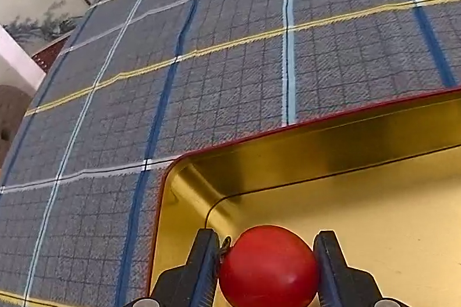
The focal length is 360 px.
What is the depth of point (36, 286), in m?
0.218
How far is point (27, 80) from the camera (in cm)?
148.2
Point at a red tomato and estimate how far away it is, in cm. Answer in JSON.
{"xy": [268, 272], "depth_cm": 9.6}
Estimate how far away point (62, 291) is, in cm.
20.7
